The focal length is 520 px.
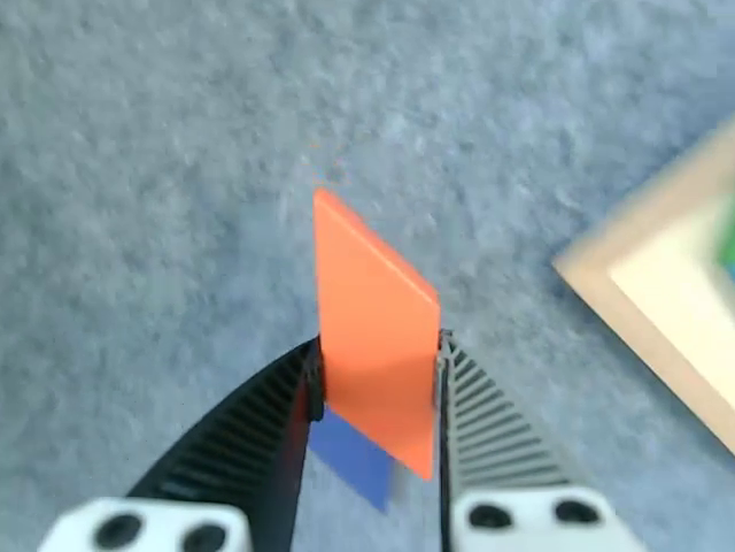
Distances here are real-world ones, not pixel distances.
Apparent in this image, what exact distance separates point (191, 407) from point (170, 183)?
8.2cm

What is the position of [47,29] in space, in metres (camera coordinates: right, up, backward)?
(-0.088, 0.068, -0.142)

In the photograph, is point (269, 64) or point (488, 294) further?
point (488, 294)

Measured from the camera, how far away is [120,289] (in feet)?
0.56

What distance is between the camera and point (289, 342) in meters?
0.17

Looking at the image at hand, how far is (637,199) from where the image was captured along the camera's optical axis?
0.487 ft

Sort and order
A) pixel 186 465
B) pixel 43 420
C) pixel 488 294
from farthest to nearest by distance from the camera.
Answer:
pixel 43 420
pixel 488 294
pixel 186 465

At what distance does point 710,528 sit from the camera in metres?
0.19

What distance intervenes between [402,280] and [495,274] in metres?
0.06

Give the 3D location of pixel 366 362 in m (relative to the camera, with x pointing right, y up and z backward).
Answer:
(0.000, -0.020, -0.123)

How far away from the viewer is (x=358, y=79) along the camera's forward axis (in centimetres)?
14.1

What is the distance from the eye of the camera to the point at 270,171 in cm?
15.3

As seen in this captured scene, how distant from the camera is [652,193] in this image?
0.14m

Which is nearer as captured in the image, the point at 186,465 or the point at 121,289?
the point at 186,465

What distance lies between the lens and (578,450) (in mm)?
185

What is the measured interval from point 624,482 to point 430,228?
0.12 m

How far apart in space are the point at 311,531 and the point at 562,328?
12.8cm

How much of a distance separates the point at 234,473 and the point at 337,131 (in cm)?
9.6

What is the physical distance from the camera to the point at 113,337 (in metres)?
0.18

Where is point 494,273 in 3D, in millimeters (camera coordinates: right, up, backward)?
(39, 1, -160)

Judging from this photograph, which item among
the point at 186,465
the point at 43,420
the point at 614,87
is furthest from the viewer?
the point at 43,420

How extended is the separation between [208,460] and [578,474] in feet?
0.20

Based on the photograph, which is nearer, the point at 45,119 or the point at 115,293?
the point at 45,119
